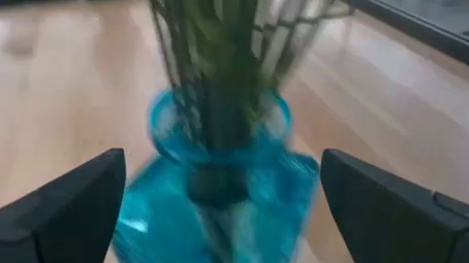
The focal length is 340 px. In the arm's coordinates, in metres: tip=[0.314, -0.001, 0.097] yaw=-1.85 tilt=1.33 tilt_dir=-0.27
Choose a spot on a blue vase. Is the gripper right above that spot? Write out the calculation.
Blue vase: at (195, 250)
Going straight down, the gripper lands at: (229, 166)
Error right in the picture ~ -0.012 m
Error up in the picture ~ -0.009 m
Picture right, in the arm's axes = (cos(yaw), sin(yaw)) = (cos(-1.85), sin(-1.85)) = (-0.276, -0.961)
Picture up, in the arm's axes = (-sin(yaw), cos(yaw)) = (0.961, -0.276)
Move = error right * picture right + error up * picture up = -0.012 * (-0.276, -0.961) + (-0.009) * (0.961, -0.276) = (-0.005, 0.014) m
Target = tip + move = (0.314, -0.001) + (-0.005, 0.014) = (0.309, 0.013) m
Length of the move = sqrt((-0.005)**2 + 0.014**2) = 0.015 m
Lined up (within 0.02 m)? 0.015 < 0.02, so yes
